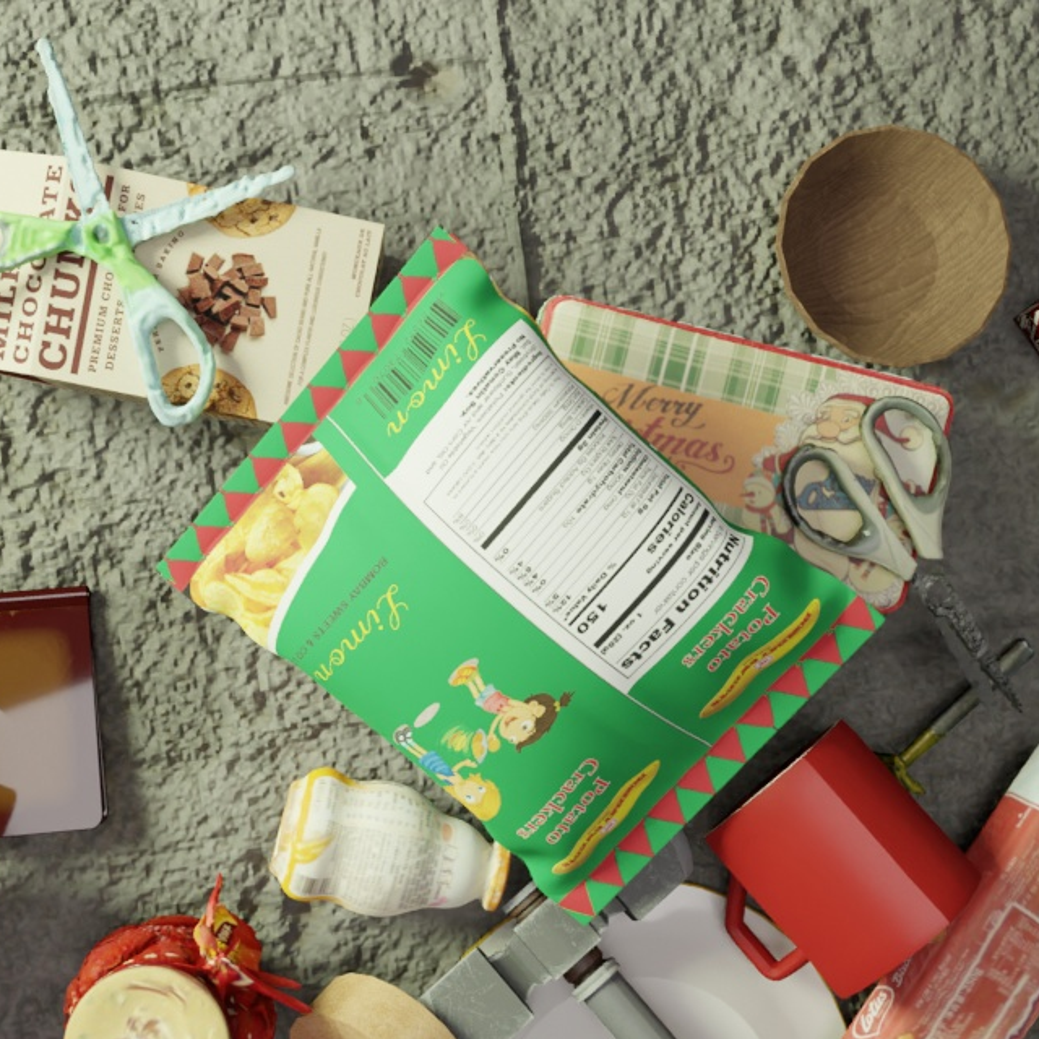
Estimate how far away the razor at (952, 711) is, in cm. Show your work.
Opposite edges: (895, 776), (1034, 652)
True size across the line of sight ≈ 9.3 cm
Apparent size = sqrt((1034 - 895)^2 + (776 - 652)^2) = 186 px
Focal length ≈ 1490 px
Depth = focal length * true size / apparent size = 1490 * 9.3 / 186 = 74.5 cm
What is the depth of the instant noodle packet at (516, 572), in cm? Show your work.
Opposite edges: (300, 392), (732, 774)
True size across the line of sight ≈ 25.1 cm
Apparent size = sqrt((732 - 300)^2 + (774 - 392)^2) = 577 px
Depth = focal length * true size / apparent size = 1490 * 25.1 / 577 = 64.8 cm
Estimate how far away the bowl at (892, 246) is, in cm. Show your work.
Opposite edges: (892, 126), (892, 368)
True size across the line of sight ≈ 11.8 cm
Apparent size = 368 - 126 = 242 px
Depth = focal length * true size / apparent size = 1490 * 11.8 / 242 = 72.7 cm
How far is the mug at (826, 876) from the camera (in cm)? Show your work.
Opposite edges: (744, 953), (918, 803)
True size across the line of sight ≈ 10.9 cm
Apparent size = sqrt((918 - 744)^2 + (953 - 803)^2) = 230 px
Depth = focal length * true size / apparent size = 1490 * 10.9 / 230 = 70.6 cm
